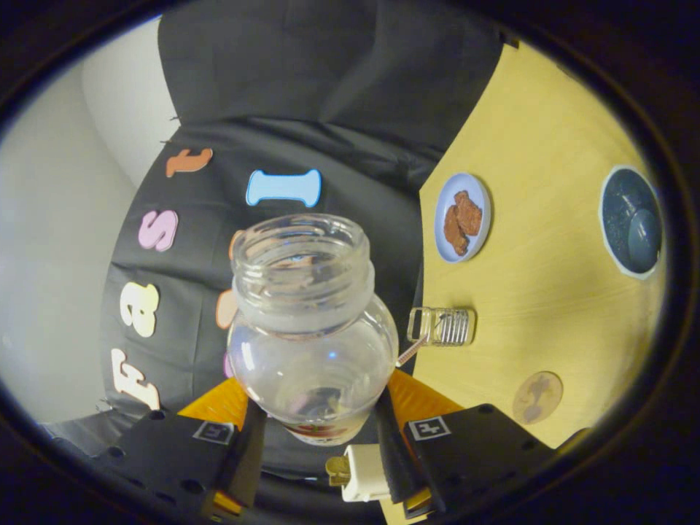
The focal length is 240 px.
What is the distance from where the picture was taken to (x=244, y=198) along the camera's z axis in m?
0.832

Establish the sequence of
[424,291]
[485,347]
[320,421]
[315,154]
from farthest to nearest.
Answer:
[315,154]
[424,291]
[485,347]
[320,421]

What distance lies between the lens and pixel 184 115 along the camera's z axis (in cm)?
90.0

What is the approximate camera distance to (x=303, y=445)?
553mm

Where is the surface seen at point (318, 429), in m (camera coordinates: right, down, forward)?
(-0.012, 0.089, 0.085)

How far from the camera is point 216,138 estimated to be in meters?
0.964

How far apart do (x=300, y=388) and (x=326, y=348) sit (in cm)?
2.2

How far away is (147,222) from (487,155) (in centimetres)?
124.0

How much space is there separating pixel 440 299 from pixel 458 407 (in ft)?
1.515

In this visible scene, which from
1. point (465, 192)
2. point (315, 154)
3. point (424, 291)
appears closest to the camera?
point (465, 192)

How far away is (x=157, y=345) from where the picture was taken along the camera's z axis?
62.1cm

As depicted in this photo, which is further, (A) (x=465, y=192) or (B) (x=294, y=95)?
(B) (x=294, y=95)

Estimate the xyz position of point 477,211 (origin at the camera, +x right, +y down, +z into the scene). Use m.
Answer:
(0.245, -0.113, 0.400)

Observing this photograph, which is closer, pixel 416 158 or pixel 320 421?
pixel 320 421

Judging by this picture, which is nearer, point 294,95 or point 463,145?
point 463,145

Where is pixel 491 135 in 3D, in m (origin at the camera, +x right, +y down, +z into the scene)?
(0.292, -0.291, 0.347)

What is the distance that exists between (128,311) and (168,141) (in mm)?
1196

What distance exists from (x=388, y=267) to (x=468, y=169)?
43.9 cm

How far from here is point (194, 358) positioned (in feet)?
2.043

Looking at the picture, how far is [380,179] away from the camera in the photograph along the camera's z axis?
884 millimetres

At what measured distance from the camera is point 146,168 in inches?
55.78

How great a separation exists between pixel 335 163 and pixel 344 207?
237 mm

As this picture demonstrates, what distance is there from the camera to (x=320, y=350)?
7.6 cm
